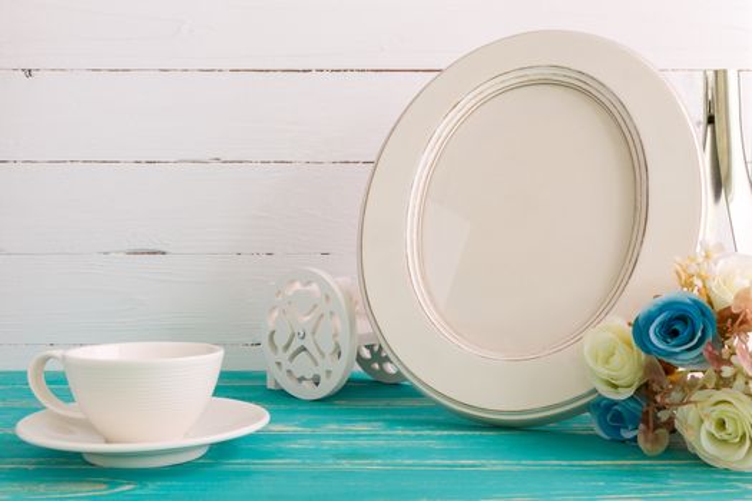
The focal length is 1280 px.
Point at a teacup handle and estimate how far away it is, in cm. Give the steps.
Position in the image: (43, 387)
Edges: (36, 357), (62, 415)
Span in pixels = √((62 − 36)² + (415 − 357)²) = 64 px
Real span ≈ 3.8 cm
Distance from the camera = focal length × real span / span in pixels = 1280 × 3.8 / 64 = 76.0 cm
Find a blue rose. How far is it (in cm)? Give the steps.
Position in the image: (676, 329)
Edges: (632, 327), (715, 331)
Span in pixels = √((715 − 632)² + (331 − 327)²) = 83 px
Real span ≈ 4.8 cm
Distance from the camera = focal length × real span / span in pixels = 1280 × 4.8 / 83 = 74.0 cm
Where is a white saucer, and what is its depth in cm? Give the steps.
Position in the image: (145, 453)
Edges: (22, 438), (268, 421)
Span in pixels = √((268 − 22)² + (438 − 421)²) = 247 px
Real span ≈ 14.3 cm
Distance from the camera = focal length × real span / span in pixels = 1280 × 14.3 / 247 = 74.1 cm
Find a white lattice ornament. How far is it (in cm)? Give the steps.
Position in the image: (320, 337)
Edges: (280, 279), (347, 377)
Span in pixels = √((347 − 280)² + (377 − 279)²) = 119 px
Real span ≈ 8.6 cm
Distance from the camera = focal length × real span / span in pixels = 1280 × 8.6 / 119 = 92.5 cm
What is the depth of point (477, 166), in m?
0.876
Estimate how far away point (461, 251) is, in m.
0.862
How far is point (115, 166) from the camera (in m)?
1.085
